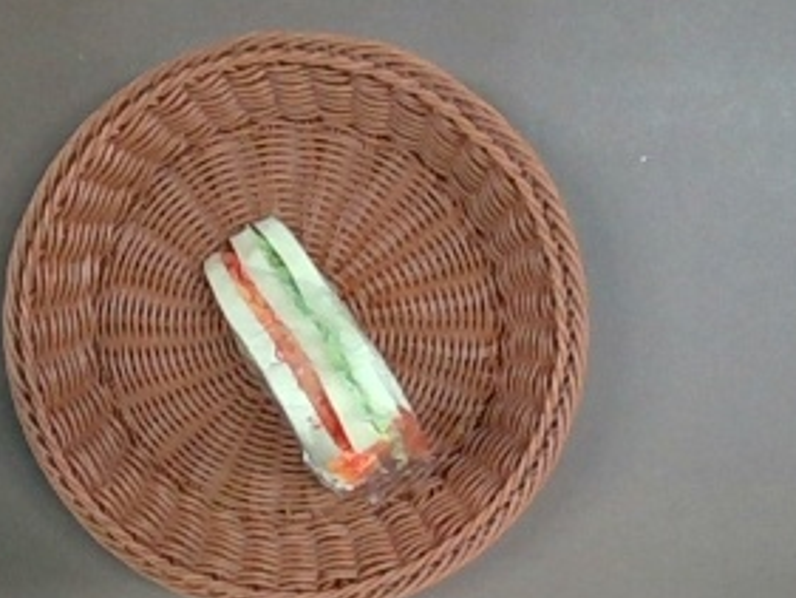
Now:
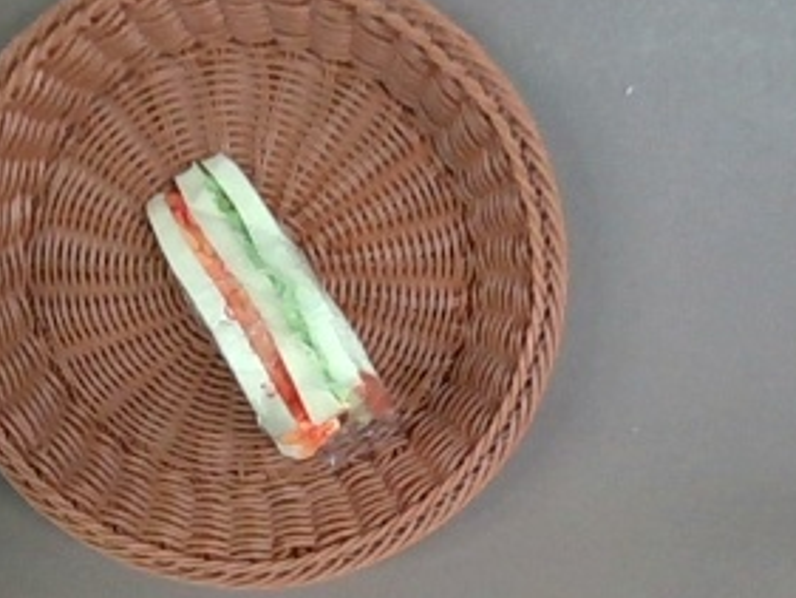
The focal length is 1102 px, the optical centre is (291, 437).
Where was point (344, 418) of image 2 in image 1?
[384, 455]
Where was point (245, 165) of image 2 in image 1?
[293, 227]
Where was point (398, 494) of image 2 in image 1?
[434, 529]
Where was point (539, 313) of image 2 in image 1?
[563, 358]
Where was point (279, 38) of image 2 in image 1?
[324, 114]
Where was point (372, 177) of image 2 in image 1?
[409, 237]
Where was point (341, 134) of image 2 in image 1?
[380, 199]
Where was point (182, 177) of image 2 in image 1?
[236, 237]
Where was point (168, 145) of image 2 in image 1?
[224, 211]
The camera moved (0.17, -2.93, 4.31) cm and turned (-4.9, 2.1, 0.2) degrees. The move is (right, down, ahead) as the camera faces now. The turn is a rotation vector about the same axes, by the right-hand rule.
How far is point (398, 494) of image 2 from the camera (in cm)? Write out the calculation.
In image 1: (434, 529)
Lens distortion: small
Corrected for the turn = (434, 529) rotated by (4.9, -2.1, -0.2) degrees = (393, 434)
Parallax in y = 434 - 494 = -60 px
Pixels from centre = 434 - 437 = -3 px
Depth = (focal length * move down - pixels from centre * move ahead) / parallax = (1102 * (-2.93) - (-3) * 4.31) / (-60) = (-3228.86 - (-12.93)) / (-60) = -3215.93 / (-60) = 53.6 cm
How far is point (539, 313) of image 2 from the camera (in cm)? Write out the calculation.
In image 1: (563, 358)
Lens distortion: small
Corrected for the turn = (563, 358) rotated by (4.9, -2.1, -0.2) degrees = (523, 263)
Parallax in y = 263 - 313 = -50 px
Pixels from centre = 263 - 437 = -174 px
Depth = (focal length * move down - pixels from centre * move ahead) / parallax = (1102 * (-2.93) - (-174) * 4.31) / (-50) = (-3228.86 - (-749.94)) / (-50) = -2478.92 / (-50) = 49.6 cm
